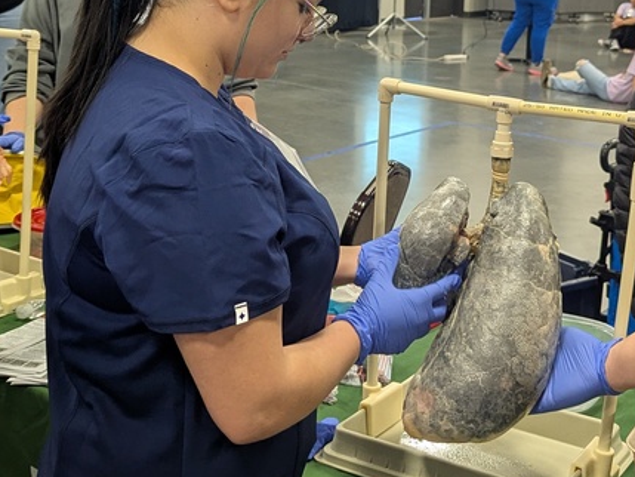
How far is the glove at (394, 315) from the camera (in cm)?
133.0
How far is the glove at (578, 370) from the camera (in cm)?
130.0
